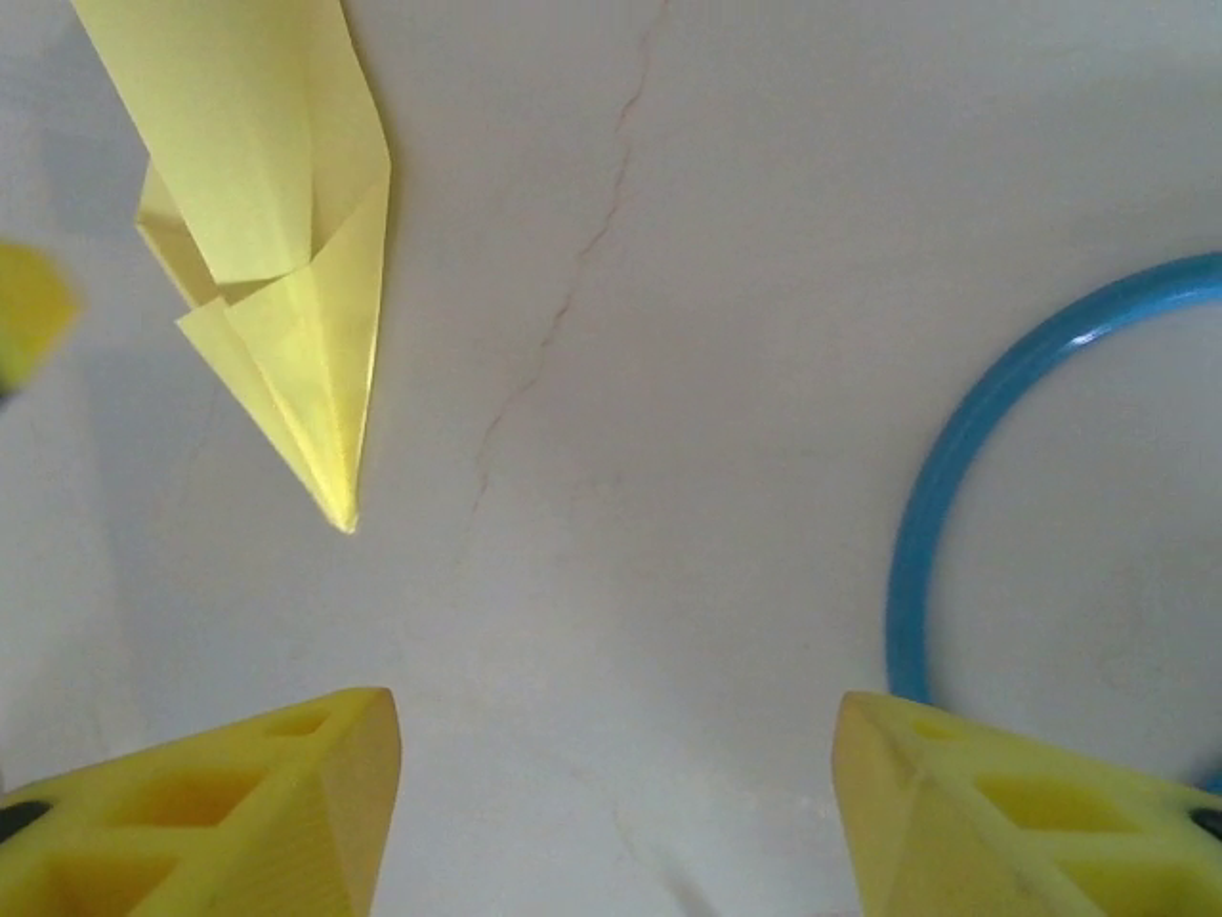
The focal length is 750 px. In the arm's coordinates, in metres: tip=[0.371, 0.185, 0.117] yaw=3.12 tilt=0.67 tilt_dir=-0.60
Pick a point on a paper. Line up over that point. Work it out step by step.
Paper: at (249, 100)
Spot straight below the gripper: (858, 555)
Error right in the picture ~ -0.202 m
Error up in the picture ~ 0.135 m
Picture right, in the arm's axes = (cos(yaw), sin(yaw)) = (cos(3.12), sin(3.12)) = (-1.000, 0.022)
Picture up, in the arm's axes = (-sin(yaw), cos(yaw)) = (-0.022, -1.000)
Move = error right * picture right + error up * picture up = -0.202 * (-1.000, 0.022) + 0.135 * (-0.022, -1.000) = (0.199, -0.139) m
New position = tip + move = (0.371, 0.185) + (0.199, -0.139) = (0.570, 0.046) m
Length of the move = sqrt(0.199**2 + (-0.139)**2) = 0.243 m
Already lined up (within 0.02 m)? 0.243 >= 0.02, so no
